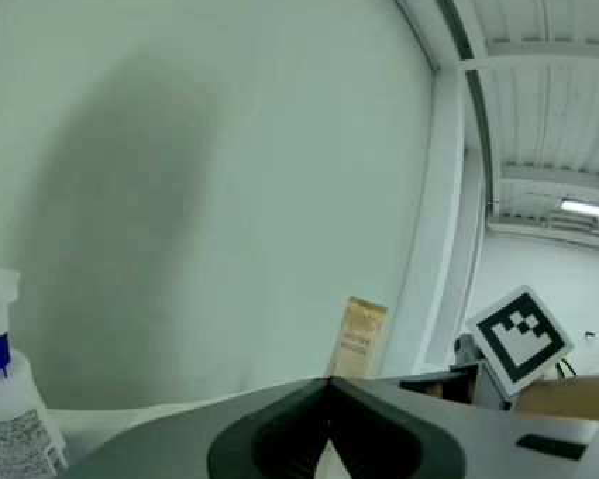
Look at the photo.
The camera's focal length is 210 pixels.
Is the separation between the spot at (x=361, y=337) and the camera under 300 mm? (yes/no)
Answer: Yes
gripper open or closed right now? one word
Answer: closed
Along the viewing direction, how far away is point (x=210, y=290)?
Answer: Around 341 mm
Which is closer to where the photo was taken from, point (x=492, y=385) or point (x=460, y=179)?
Answer: Point (x=492, y=385)
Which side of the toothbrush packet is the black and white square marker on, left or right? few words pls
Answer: to the right of it
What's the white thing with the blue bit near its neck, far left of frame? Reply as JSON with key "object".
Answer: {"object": "bottle"}
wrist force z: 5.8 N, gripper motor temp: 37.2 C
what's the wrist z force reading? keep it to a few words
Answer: 5.8 N
